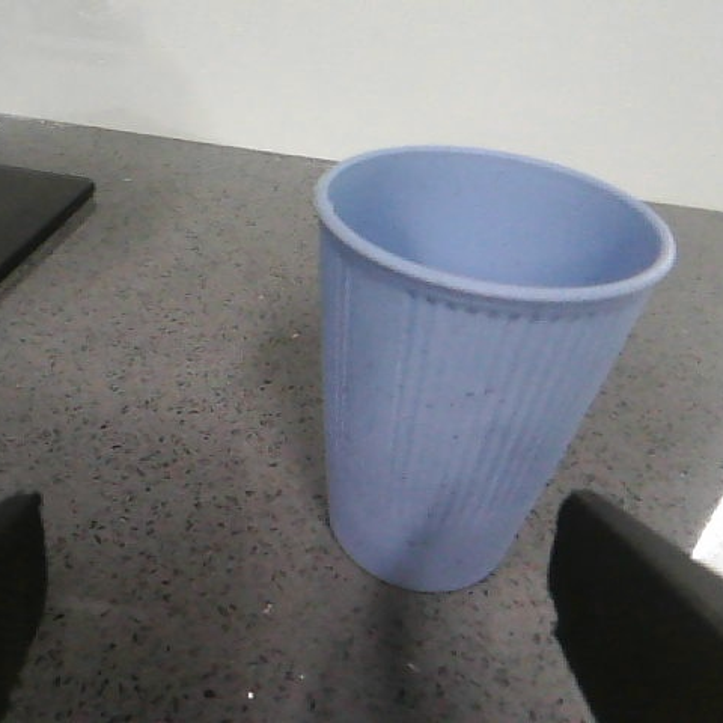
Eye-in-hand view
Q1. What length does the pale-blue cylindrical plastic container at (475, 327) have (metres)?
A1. Looks like 0.115 metres.

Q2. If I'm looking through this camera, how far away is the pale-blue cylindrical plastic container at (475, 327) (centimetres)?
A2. About 14.7 centimetres from the camera.

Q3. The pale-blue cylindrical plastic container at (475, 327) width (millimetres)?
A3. I'd put it at 68 millimetres.

